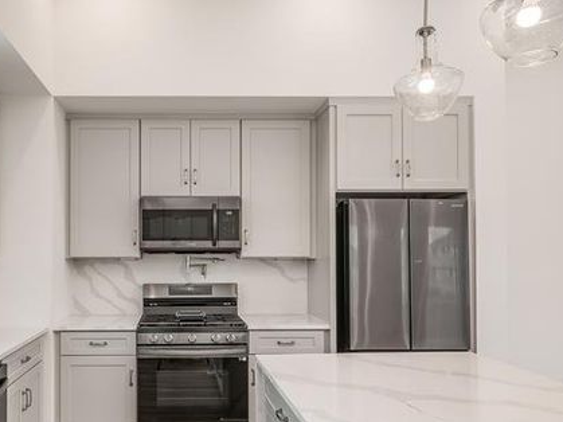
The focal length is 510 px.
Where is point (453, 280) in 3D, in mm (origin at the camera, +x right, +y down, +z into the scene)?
(1029, 449, 3454)

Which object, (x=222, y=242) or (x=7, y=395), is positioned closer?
(x=7, y=395)

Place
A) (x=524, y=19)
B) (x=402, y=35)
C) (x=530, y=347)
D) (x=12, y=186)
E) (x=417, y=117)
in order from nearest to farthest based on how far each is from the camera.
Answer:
(x=524, y=19)
(x=417, y=117)
(x=12, y=186)
(x=402, y=35)
(x=530, y=347)

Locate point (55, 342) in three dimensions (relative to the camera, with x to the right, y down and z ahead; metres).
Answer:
(-1.47, 0.86, 3.06)

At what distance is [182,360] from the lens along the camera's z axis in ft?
10.3

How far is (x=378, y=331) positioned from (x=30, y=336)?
212 cm

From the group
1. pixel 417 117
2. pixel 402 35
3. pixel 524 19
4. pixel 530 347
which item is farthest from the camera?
pixel 530 347

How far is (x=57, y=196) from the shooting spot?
3.19 metres

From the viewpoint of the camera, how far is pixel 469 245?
353 centimetres

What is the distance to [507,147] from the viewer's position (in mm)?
4647

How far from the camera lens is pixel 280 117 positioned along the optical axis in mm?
3881

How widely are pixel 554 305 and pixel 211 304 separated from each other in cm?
279

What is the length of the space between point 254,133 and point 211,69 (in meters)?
0.65

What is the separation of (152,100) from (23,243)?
49.9 inches

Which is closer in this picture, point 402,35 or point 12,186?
point 12,186

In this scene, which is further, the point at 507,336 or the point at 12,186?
the point at 507,336

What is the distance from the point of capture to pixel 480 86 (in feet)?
12.1

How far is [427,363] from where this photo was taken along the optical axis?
2256mm

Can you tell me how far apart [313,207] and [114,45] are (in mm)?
1764

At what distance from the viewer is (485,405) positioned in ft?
5.51

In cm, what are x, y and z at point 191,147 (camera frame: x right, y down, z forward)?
(-68, -46, 370)

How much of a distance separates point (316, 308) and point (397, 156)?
1.18 metres

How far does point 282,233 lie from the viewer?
150 inches
